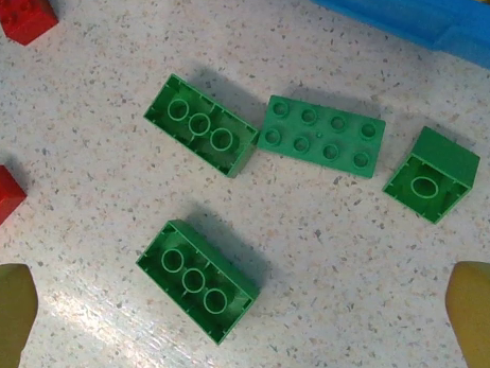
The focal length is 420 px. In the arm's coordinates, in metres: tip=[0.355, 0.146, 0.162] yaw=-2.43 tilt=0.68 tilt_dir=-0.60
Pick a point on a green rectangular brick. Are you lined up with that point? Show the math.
Green rectangular brick: at (212, 291)
Going straight down, the gripper lands at: (294, 240)
Gap right in the image ≈ -0.043 m
Gap up in the image ≈ -0.026 m
Image right, in the arm's axes = (cos(yaw), sin(yaw)) = (cos(-2.43), sin(-2.43)) = (-0.757, -0.653)
Image up, in the arm's axes = (-sin(yaw), cos(yaw)) = (0.653, -0.757)
Move = gap right × image right + gap up × image up = -0.043 × (-0.757, -0.653) + (-0.026) × (0.653, -0.757) = (0.016, 0.048) m
Goal = tip + move = (0.355, 0.146) + (0.016, 0.048) = (0.371, 0.194) m
Length of the move = √(0.016² + 0.048²) = 0.051 m
Lined up (within 0.02 m)? 0.051 ≥ 0.02, so no
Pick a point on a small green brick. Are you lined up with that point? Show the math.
Small green brick: at (322, 136)
Going straight down, the gripper lands at: (294, 240)
Gap right in the image ≈ 0.019 m
Gap up in the image ≈ 0.056 m
Image right, in the arm's axes = (cos(yaw), sin(yaw)) = (cos(-2.43), sin(-2.43)) = (-0.757, -0.653)
Image up, in the arm's axes = (-sin(yaw), cos(yaw)) = (0.653, -0.757)
Move = gap right × image right + gap up × image up = 0.019 × (-0.757, -0.653) + 0.056 × (0.653, -0.757) = (0.022, -0.055) m
Goal = tip + move = (0.355, 0.146) + (0.022, -0.055) = (0.377, 0.091) m
Length of the move = √(0.022² + (-0.055)²) = 0.059 m
Lined up (within 0.02 m)? 0.059 ≥ 0.02, so no
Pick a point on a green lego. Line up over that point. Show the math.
Green lego: at (436, 176)
Going straight down, the gripper lands at: (294, 240)
Gap right in the image ≈ 0.074 m
Gap up in the image ≈ 0.032 m
Image right, in the arm's axes = (cos(yaw), sin(yaw)) = (cos(-2.43), sin(-2.43)) = (-0.757, -0.653)
Image up, in the arm's axes = (-sin(yaw), cos(yaw)) = (0.653, -0.757)
Move = gap right × image right + gap up × image up = 0.074 × (-0.757, -0.653) + 0.032 × (0.653, -0.757) = (-0.035, -0.073) m
Goal = tip + move = (0.355, 0.146) + (-0.035, -0.073) = (0.320, 0.073) m
Length of the move = √((-0.035)² + (-0.073)²) = 0.081 m
Already lined up (within 0.02 m)? 0.081 ≥ 0.02, so no
